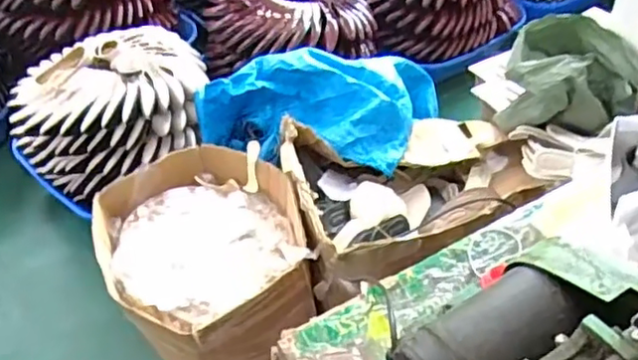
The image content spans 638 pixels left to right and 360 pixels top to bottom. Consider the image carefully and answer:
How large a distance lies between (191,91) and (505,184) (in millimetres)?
838

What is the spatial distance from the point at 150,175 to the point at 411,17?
40.51 inches

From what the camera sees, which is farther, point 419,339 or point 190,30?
point 190,30

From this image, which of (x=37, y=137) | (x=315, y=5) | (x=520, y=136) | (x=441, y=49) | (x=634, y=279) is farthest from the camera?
(x=441, y=49)

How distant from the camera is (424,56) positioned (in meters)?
2.064

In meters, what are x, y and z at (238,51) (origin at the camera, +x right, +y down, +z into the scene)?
(-0.242, -0.384, 1.858)

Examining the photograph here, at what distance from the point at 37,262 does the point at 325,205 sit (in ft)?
3.113

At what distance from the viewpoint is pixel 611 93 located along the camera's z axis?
4.307ft

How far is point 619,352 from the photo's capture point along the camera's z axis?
477mm

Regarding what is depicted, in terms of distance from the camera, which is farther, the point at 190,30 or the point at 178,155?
the point at 190,30

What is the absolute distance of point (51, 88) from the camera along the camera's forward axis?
1607 millimetres

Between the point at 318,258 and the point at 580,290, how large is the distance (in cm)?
69.1

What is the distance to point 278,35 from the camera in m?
1.803

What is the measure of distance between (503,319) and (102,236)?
0.963 metres

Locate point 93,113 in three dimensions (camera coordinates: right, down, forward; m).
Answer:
(-0.556, -0.163, 1.540)

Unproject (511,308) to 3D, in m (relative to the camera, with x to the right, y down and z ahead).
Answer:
(0.178, 0.119, 0.575)

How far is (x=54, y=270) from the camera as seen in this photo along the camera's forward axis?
176.9 cm

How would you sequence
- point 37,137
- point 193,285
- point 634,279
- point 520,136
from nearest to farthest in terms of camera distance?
point 634,279
point 193,285
point 520,136
point 37,137

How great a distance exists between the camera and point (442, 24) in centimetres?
201.7

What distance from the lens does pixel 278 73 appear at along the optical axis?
1.518 m

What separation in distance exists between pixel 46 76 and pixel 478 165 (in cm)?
116.1

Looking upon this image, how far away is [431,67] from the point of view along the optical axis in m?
2.061

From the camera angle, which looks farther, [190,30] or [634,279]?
[190,30]
